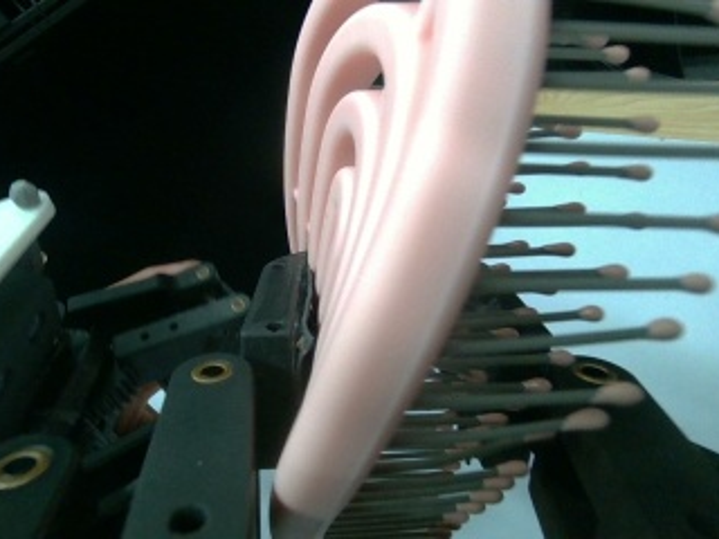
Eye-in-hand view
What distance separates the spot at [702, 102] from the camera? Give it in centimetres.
It's roughly 39 cm from the lens.

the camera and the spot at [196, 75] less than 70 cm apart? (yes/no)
No.

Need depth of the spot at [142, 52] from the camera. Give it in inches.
Close to 33 in.

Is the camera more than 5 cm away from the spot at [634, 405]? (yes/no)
Yes.

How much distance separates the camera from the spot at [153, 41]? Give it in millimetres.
I'd say 850 mm.

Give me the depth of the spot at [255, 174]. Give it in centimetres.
About 101 cm.

